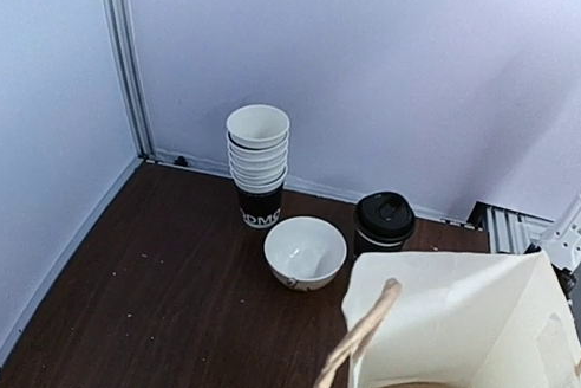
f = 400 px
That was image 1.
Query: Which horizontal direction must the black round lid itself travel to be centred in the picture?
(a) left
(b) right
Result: (a) left
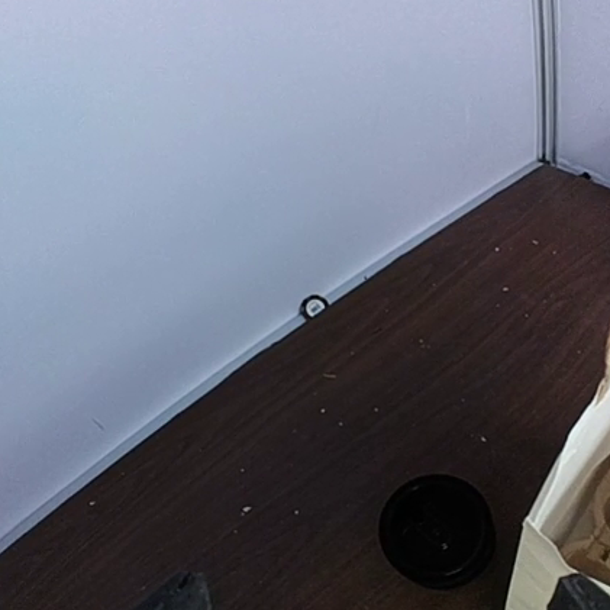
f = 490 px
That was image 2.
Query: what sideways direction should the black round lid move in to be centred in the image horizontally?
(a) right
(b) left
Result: (b) left
